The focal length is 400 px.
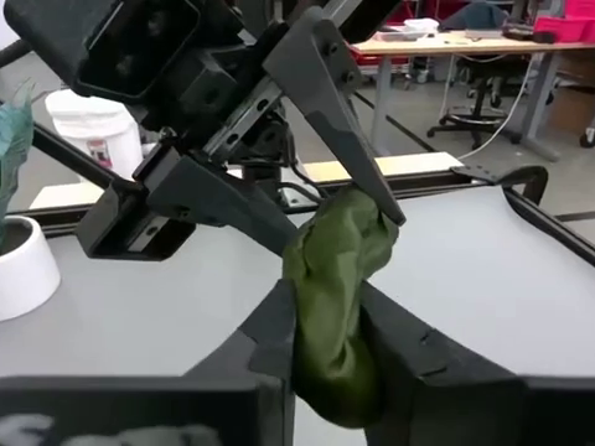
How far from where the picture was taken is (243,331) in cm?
7.3

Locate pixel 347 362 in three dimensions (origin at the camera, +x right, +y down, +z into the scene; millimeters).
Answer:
(10, 27, 78)

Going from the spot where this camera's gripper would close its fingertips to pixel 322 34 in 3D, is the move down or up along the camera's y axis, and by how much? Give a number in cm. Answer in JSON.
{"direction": "up", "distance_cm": 8.7}

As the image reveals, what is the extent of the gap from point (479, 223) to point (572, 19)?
7.966 ft

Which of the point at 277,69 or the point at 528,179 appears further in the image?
the point at 528,179

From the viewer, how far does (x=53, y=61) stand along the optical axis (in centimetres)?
12.4

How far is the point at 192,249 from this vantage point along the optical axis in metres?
0.494

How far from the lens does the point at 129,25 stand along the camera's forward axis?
128mm

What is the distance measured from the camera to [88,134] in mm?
1909

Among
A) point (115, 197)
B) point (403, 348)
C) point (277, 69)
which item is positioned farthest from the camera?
point (115, 197)

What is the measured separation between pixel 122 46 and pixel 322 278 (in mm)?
104

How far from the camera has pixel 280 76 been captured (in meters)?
0.143

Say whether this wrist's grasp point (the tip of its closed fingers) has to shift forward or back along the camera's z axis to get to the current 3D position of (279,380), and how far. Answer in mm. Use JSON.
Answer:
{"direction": "back", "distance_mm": 52}

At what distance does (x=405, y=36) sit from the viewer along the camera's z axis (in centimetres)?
235.3

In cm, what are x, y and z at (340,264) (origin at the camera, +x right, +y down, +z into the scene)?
(1.0, 1.0, 9.3)

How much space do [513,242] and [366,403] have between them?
510 mm

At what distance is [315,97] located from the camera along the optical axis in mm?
144

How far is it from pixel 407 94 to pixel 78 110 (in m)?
2.939

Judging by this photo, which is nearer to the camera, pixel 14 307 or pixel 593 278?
pixel 14 307

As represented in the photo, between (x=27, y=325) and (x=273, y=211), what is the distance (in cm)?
35.9

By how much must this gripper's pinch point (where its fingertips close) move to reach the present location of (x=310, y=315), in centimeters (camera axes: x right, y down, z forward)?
(-0.3, 0.1, -2.4)

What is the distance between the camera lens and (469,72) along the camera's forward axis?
2827 millimetres

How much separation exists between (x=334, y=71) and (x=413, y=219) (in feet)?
1.394

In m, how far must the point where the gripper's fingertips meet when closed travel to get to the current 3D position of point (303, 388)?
0.034

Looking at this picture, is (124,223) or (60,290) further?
(60,290)

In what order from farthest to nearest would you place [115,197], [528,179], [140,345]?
[528,179] → [140,345] → [115,197]

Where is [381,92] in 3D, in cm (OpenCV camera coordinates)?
(53.0, -83.3, 257.9)
